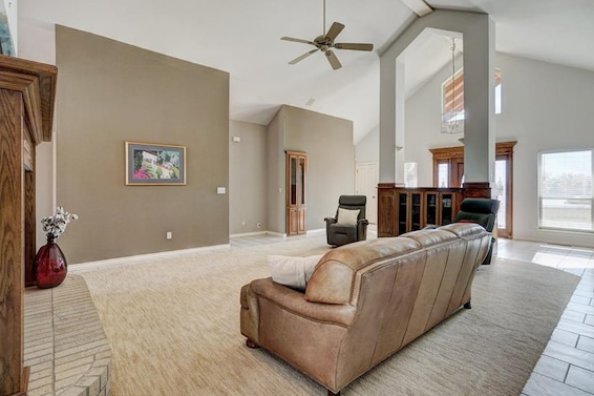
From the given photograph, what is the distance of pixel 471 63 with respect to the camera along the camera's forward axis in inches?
206

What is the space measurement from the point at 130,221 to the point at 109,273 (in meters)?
0.94

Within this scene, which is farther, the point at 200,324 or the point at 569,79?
the point at 569,79

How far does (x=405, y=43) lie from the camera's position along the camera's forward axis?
20.1 ft

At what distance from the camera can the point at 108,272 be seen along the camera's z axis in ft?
14.0

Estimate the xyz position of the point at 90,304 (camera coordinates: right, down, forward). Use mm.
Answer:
(-1690, 867, 2449)

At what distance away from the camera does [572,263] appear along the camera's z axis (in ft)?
16.3

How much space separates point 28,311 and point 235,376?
1.69 m

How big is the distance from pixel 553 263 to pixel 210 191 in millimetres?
5984

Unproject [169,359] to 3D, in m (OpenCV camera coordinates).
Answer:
(-0.90, 1.14, 2.13)

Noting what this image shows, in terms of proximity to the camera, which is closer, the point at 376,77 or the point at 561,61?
the point at 561,61

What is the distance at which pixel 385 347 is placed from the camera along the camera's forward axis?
193 cm

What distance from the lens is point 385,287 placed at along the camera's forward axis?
1652 millimetres

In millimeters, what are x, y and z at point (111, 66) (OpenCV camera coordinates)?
(-2892, -2048, 4613)

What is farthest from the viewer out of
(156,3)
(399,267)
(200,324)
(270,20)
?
(270,20)

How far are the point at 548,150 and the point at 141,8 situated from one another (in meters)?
8.31

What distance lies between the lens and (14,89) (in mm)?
1165

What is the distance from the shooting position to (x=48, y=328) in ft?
6.51

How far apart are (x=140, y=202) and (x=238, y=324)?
327 centimetres

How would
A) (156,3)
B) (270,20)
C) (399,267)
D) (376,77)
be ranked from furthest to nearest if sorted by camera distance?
(376,77) → (270,20) → (156,3) → (399,267)

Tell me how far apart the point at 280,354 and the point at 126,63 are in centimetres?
497

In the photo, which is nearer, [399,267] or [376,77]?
[399,267]

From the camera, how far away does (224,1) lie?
4.45 meters
